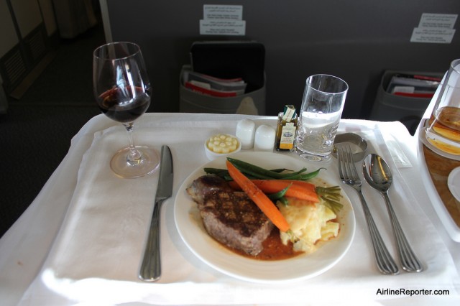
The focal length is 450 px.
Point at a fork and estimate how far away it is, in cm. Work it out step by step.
Location: (373, 230)
Opposite edges: (338, 146), (392, 274)
Apparent span = sqrt((392 - 338)^2 + (274 - 146)^2) = 139 px
Real span: about 17.2 cm
Depth = focal length * real span / apparent span = 450 * 17.2 / 139 = 55.7 cm
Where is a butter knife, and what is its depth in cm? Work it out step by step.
Location: (153, 237)
Opposite edges: (147, 280), (167, 146)
Apparent span = sqrt((167 - 147)^2 + (280 - 146)^2) = 135 px
Real span: about 15.8 cm
Depth = focal length * real span / apparent span = 450 * 15.8 / 135 = 52.7 cm
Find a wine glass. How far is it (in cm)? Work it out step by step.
Location: (124, 101)
Opposite edges: (114, 42), (137, 176)
Apparent span = sqrt((137 - 114)^2 + (176 - 42)^2) = 136 px
Real span: about 17.7 cm
Depth = focal length * real span / apparent span = 450 * 17.7 / 136 = 58.6 cm
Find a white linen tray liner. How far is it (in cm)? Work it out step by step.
Location: (187, 279)
Opposite edges: (63, 224), (448, 253)
Apparent span = sqrt((448 - 63)^2 + (253 - 224)^2) = 386 px
Real span: about 44.4 cm
Depth = focal length * real span / apparent span = 450 * 44.4 / 386 = 51.8 cm
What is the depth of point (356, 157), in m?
0.647
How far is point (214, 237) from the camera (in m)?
0.516
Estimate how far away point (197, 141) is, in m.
0.684
